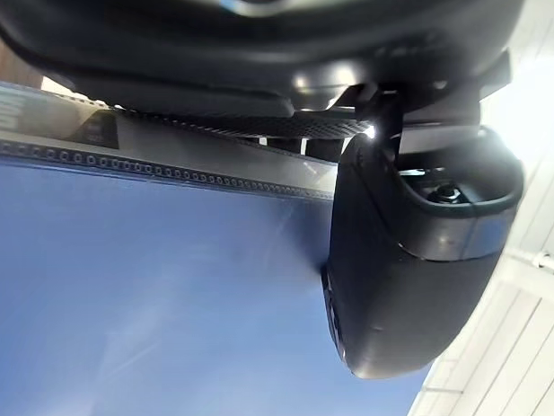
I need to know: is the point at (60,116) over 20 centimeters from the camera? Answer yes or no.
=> No
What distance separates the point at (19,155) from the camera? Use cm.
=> Approx. 6.3 centimeters
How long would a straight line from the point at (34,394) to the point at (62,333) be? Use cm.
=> Approx. 2.5 centimeters
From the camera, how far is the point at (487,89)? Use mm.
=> Approx. 48 millimeters
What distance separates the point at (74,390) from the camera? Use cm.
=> Approx. 8.4 centimeters
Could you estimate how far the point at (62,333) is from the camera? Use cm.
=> Approx. 7.6 centimeters
